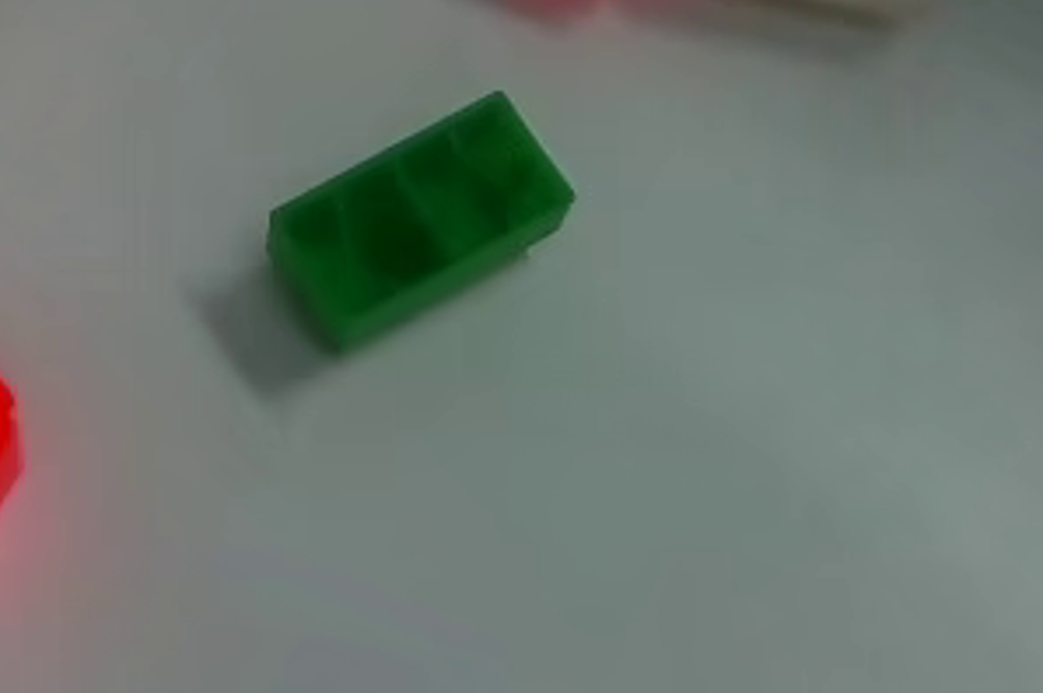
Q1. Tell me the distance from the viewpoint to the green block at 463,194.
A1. Around 244 mm.

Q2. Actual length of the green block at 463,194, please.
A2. Around 33 mm.

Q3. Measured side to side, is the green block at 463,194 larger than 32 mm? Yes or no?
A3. No.

